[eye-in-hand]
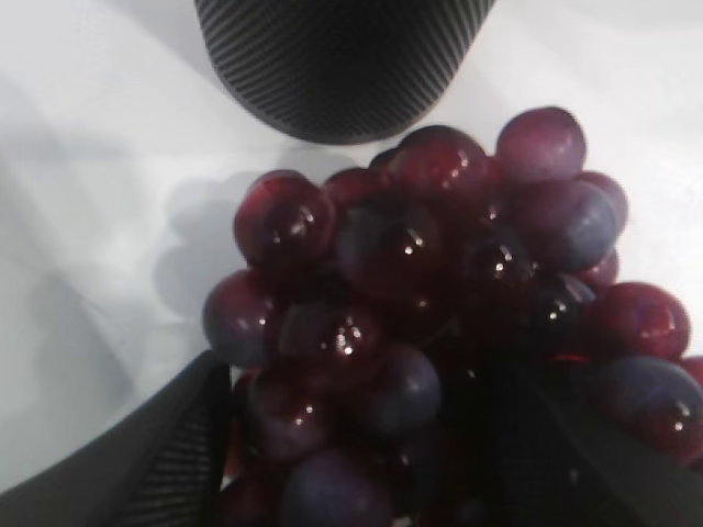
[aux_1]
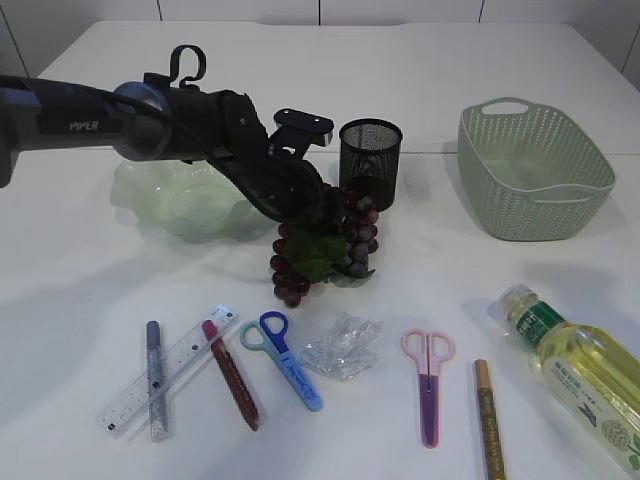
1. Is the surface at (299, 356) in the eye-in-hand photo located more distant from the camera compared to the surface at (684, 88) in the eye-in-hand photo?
Nope.
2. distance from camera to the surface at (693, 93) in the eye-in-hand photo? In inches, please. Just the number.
6.9
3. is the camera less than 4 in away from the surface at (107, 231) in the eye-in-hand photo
Nope.
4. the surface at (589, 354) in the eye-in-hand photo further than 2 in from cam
Yep.
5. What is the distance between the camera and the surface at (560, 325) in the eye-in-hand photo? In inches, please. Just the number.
4.1
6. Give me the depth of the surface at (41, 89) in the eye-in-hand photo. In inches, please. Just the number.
5.8
